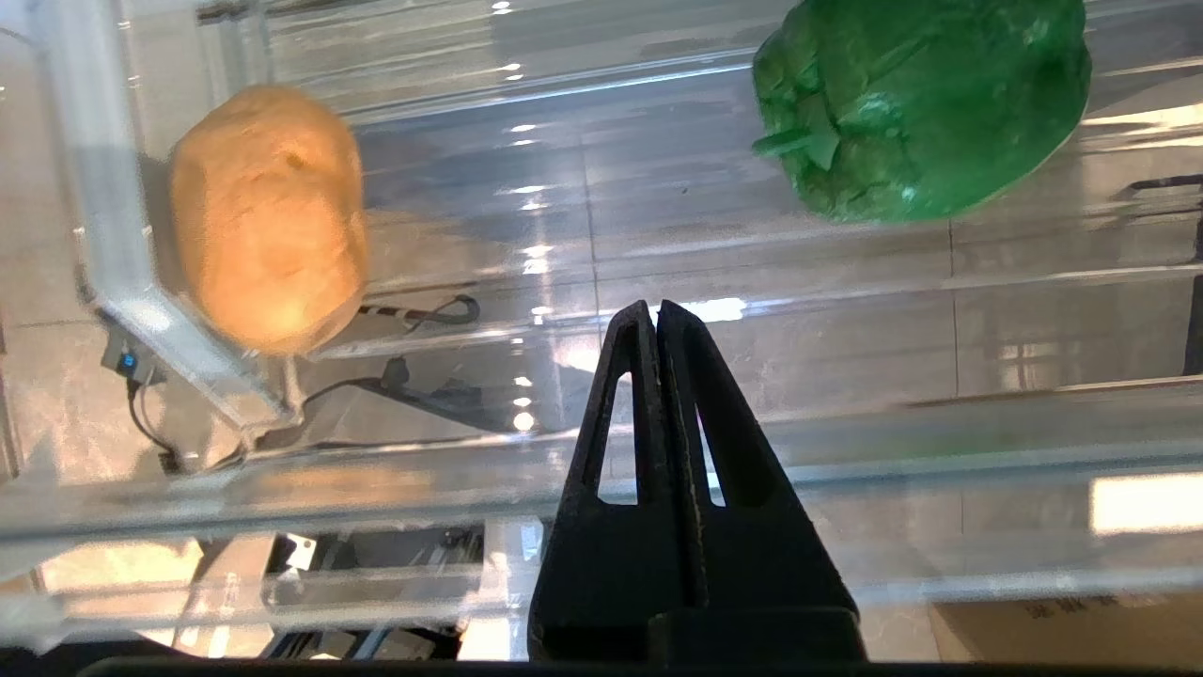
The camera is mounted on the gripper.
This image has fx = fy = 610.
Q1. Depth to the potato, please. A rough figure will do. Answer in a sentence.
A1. Seen from the camera, the potato lies at a depth of 8 in.

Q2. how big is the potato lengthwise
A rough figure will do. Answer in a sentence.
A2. The estimate for the length of the potato is 4 in.

